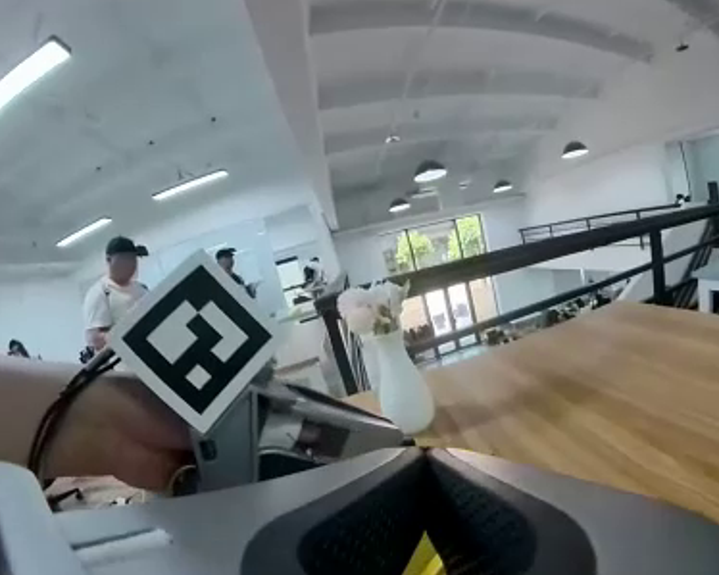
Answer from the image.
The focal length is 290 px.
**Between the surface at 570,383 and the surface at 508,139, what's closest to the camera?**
the surface at 570,383

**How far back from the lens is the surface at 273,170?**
about 5.06 m

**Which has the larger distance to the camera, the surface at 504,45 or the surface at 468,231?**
the surface at 468,231

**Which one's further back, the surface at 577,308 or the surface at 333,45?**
the surface at 577,308

